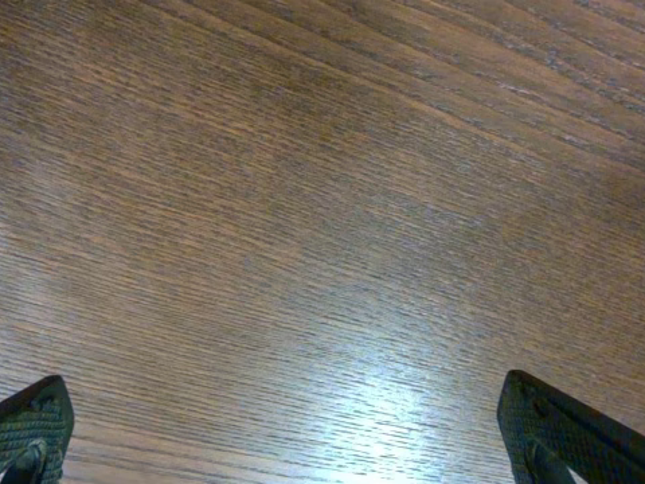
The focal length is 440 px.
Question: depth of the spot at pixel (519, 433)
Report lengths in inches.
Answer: 3.6 in from the camera.

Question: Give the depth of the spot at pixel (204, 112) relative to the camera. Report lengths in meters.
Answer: That's 0.121 m.

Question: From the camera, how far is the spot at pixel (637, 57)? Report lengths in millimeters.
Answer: 129 mm or so.

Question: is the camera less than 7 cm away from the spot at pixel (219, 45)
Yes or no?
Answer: No

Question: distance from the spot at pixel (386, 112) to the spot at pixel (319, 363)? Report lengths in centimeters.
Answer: Roughly 8.6 cm.

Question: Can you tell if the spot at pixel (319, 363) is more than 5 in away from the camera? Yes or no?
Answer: Yes

